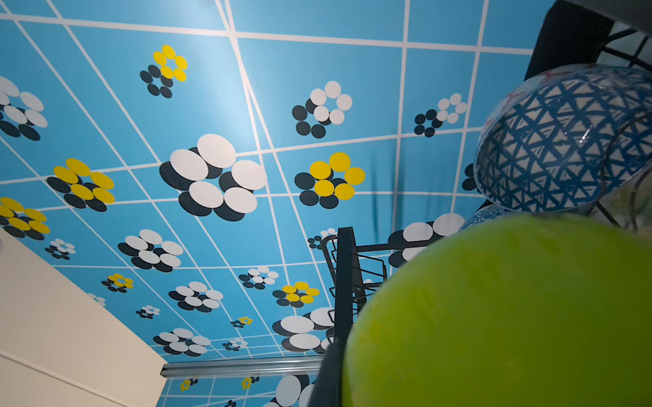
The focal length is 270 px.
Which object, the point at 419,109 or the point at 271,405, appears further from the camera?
the point at 271,405

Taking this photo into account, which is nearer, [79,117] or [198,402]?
[79,117]

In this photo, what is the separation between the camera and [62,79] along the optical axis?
35.6 centimetres

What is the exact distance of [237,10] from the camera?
293 millimetres

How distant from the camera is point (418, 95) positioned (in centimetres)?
33.6

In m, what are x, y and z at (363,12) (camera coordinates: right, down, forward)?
(0.041, -0.190, 0.286)

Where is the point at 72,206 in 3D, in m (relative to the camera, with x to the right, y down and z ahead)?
(-0.449, 0.006, 0.503)

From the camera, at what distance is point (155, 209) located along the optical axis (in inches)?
19.39

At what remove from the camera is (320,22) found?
295 millimetres

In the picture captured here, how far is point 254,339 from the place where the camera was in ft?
2.658

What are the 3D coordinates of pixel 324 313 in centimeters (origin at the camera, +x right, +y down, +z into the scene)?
(0.0, 26.5, 69.6)

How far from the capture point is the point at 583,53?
0.642 ft

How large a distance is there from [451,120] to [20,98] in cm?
56.9

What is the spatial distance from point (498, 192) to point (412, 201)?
23.2 centimetres

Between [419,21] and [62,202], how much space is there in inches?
24.80

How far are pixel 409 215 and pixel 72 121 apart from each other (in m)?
0.520

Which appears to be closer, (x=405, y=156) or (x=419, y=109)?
(x=419, y=109)

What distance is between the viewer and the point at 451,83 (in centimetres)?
32.3

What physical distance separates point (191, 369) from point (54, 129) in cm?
79.0

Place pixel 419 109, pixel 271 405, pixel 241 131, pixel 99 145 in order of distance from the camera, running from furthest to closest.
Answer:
pixel 271 405 → pixel 99 145 → pixel 241 131 → pixel 419 109

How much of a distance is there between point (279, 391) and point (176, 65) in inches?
33.67

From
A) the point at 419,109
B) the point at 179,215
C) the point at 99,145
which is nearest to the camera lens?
the point at 419,109

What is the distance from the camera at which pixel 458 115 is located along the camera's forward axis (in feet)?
1.139
